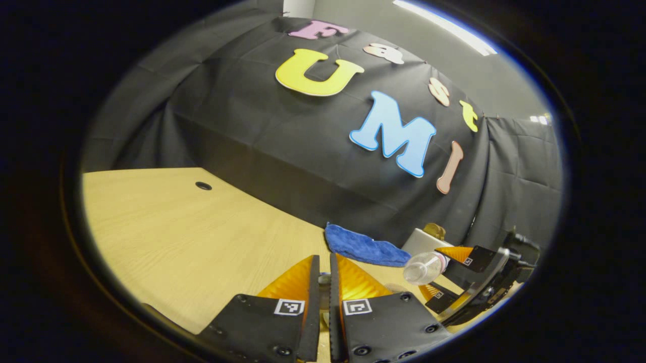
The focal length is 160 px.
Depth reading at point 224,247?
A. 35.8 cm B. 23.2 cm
B.

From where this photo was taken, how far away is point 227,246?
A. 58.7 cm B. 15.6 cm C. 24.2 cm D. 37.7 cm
C.

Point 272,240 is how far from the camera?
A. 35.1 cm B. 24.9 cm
A.

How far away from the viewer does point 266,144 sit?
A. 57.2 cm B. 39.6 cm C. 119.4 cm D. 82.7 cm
A.

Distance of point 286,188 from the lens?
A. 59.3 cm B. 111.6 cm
A.

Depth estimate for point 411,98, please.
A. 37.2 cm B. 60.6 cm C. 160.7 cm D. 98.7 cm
B.

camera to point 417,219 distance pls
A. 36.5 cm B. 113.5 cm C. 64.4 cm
C.

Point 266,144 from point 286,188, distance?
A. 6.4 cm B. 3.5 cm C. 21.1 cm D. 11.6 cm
C.

